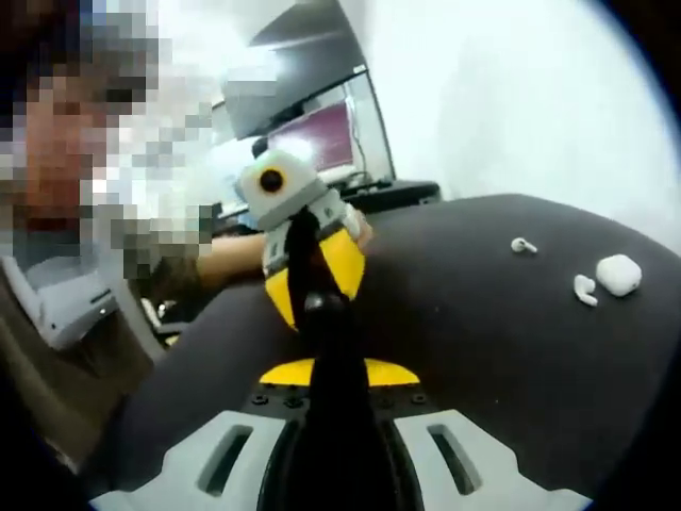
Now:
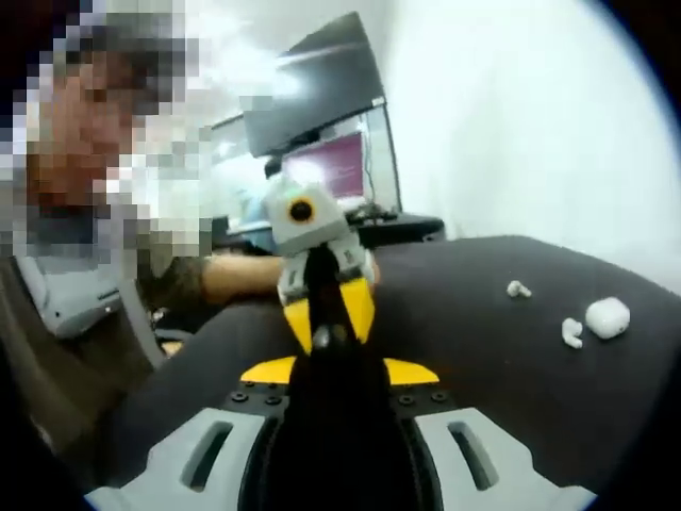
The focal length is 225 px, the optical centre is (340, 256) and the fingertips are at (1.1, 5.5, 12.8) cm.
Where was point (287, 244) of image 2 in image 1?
[266, 217]
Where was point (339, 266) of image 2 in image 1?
[320, 224]
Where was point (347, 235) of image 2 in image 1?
[325, 193]
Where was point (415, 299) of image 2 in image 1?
[413, 264]
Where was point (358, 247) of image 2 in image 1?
[337, 202]
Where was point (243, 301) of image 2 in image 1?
[238, 282]
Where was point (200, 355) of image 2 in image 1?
[200, 346]
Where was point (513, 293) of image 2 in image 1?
[518, 248]
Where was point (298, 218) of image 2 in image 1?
[271, 189]
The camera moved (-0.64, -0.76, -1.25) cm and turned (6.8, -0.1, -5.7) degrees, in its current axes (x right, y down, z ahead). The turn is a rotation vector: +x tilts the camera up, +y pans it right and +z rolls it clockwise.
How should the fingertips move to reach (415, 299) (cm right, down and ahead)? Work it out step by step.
Same point in image 1: (413, 264)
Lens distortion: small
Corrected for the turn = (413, 264) rotated by (-6.8, 0.1, 5.7) degrees = (412, 298)
Disparity in x = 412 - 415 = -3 px, too small to triangulate
Depth by eye ≈ 25.6 cm
Right of the camera ≈ 9.0 cm
Down from the camera ≈ 5.2 cm
Offset = (right, down, depth) - fingertips = (9.0, 5.2, 25.6) - (1.1, 5.5, 12.8) = (7.9, -0.3, 12.8) cm
Would the fingertips close on that exact spot? no
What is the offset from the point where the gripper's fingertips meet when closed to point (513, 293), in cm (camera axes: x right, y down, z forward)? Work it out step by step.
Same point in image 1: (518, 248)
Lens distortion: too large to triangulate
Depth by eye ≈ 20.3 cm
Right of the camera ≈ 20.2 cm
Down from the camera ≈ 4.3 cm
Offset = (right, down, depth) - fingertips = (20.2, 4.3, 20.3) - (1.1, 5.5, 12.8) = (19.1, -1.2, 7.5) cm
Would the fingertips close on that exact spot? no
